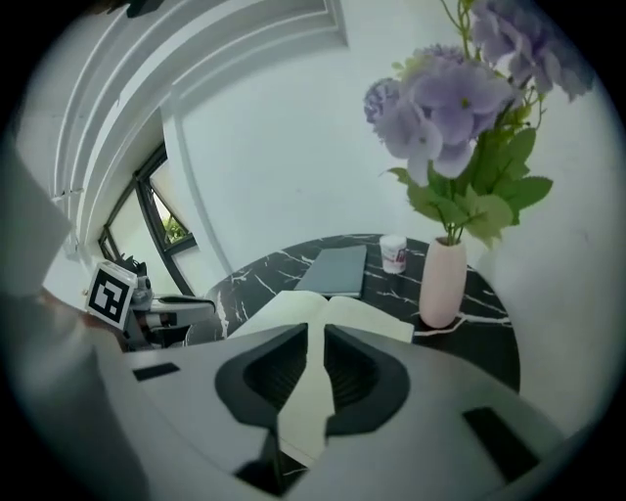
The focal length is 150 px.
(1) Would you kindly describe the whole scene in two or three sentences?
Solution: A gripper with black fingers reaches toward a dark table that holds an open book with blank-looking pages, a grey-blue closed book or folder, a small white cup-like container and a pink vase of purple flowers. Behind the table are pale walls, and a dark-framed window is on the left. A black-and-white square marker is also visible at the left side.
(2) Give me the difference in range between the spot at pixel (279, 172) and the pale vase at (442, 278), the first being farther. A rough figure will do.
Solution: 0.46 meters
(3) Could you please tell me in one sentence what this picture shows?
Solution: A wide-angle view past a gripper's dark fingers shows an open book on a dark round table, with a vase of purple flowers nearby.
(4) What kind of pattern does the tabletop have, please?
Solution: White marble-like veins on black
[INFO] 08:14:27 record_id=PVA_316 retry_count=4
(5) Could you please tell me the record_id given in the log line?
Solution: PVA_316
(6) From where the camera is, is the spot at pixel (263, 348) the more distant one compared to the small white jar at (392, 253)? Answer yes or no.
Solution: no
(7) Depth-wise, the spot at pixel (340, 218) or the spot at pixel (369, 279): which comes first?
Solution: the spot at pixel (369, 279)
